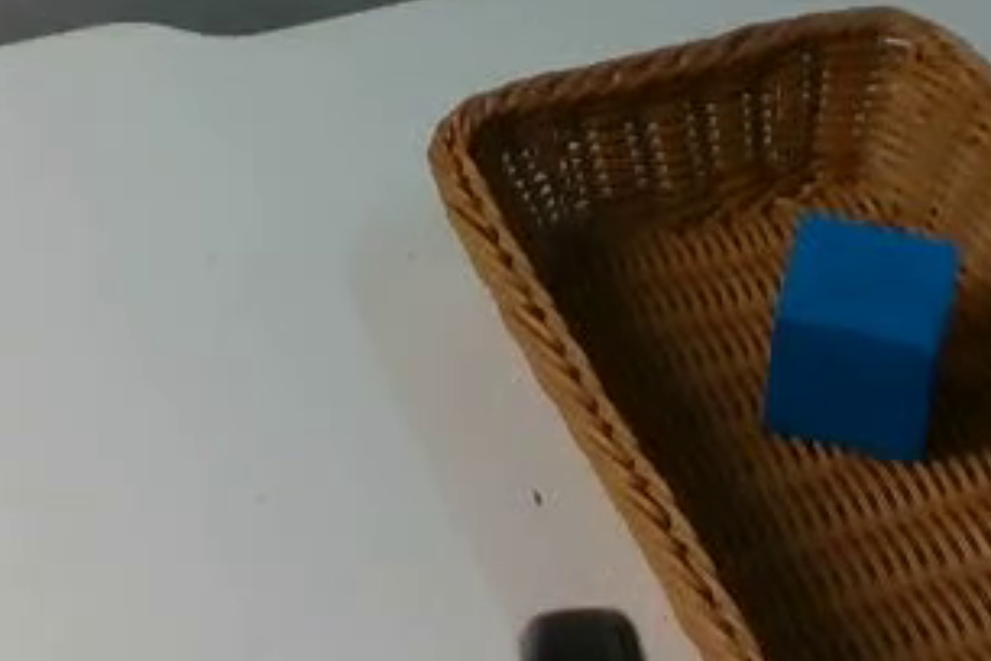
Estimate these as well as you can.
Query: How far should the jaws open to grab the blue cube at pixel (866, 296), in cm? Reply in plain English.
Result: The true width of the blue cube at pixel (866, 296) is 4.7 centimeters.
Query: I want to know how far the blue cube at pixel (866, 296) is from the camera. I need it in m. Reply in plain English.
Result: The blue cube at pixel (866, 296) is at a depth of 0.591 meters.
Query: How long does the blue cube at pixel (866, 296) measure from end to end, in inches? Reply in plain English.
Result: End to end, the blue cube at pixel (866, 296) spans about 2.7 inches.
